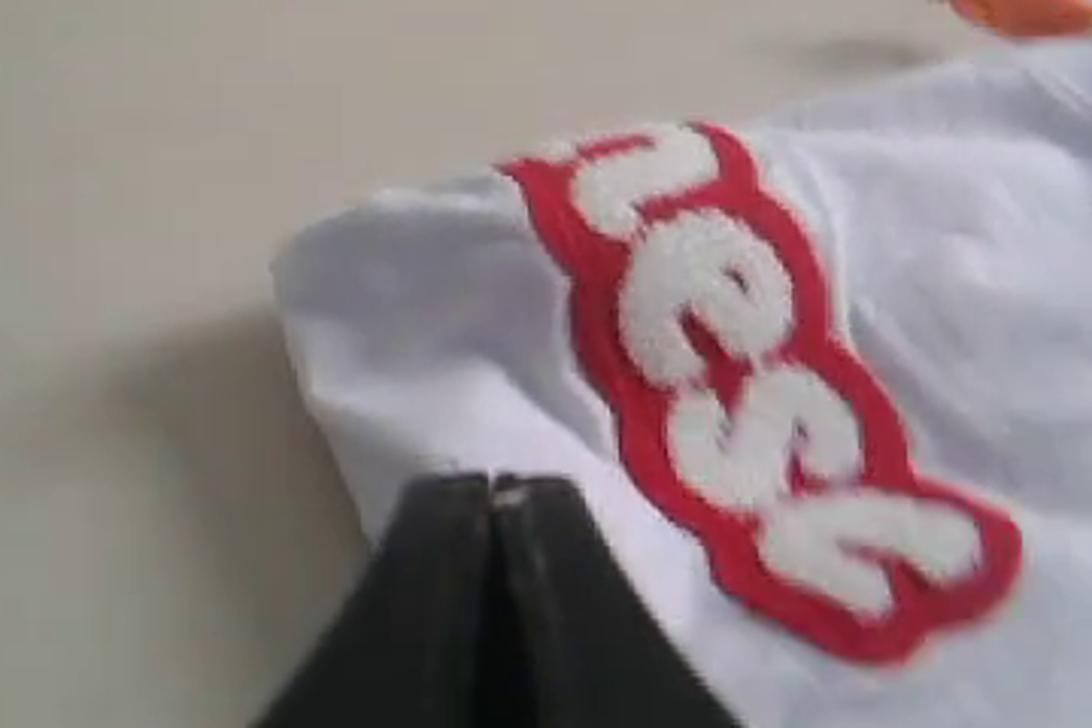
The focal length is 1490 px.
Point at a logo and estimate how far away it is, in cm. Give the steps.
Position in the image: (762, 435)
Edges: (573, 150), (922, 642)
Size in pixels = sqrt((922 - 573)^2 + (642 - 150)^2) = 603 px
Real size: about 13.5 cm
Distance from the camera = focal length * real size / size in pixels = 1490 * 13.5 / 603 = 33.4 cm
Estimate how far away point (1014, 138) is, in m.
0.407
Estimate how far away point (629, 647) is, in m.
0.088
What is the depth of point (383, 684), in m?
0.084
